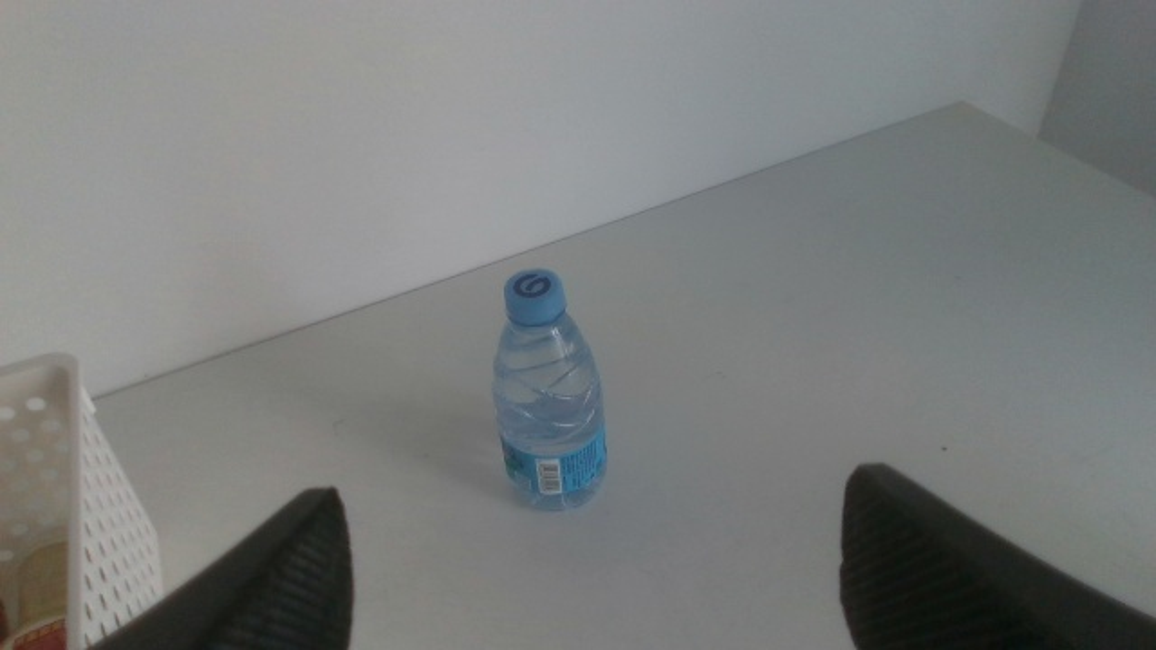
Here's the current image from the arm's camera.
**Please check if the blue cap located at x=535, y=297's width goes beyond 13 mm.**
Yes.

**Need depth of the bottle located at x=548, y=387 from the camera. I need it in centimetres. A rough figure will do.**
45 cm.

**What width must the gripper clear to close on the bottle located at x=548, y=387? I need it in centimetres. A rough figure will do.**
6 cm.

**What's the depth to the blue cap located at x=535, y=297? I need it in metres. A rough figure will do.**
0.42 m.

